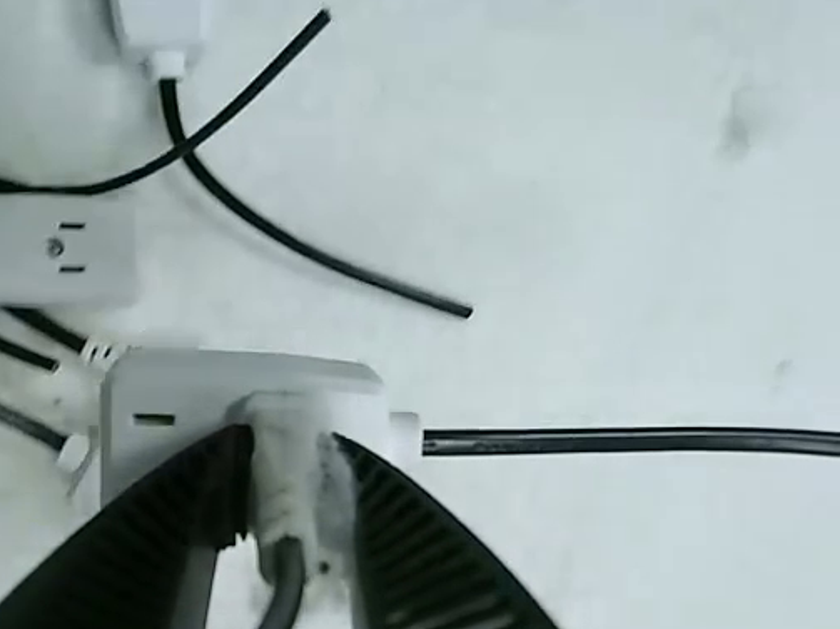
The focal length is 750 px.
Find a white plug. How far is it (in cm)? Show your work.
Pixel: (159, 7)
Edges: (113, 20), (205, 14)
Span in the image = √((205 - 113)² + (20 - 14)²) = 92 px
Real span ≈ 2.6 cm
Depth = focal length · real span / span in the image = 750 · 2.6 / 92 = 21.2 cm
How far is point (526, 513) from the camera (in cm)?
25.5
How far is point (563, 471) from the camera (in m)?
0.258
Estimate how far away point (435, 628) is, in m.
0.091
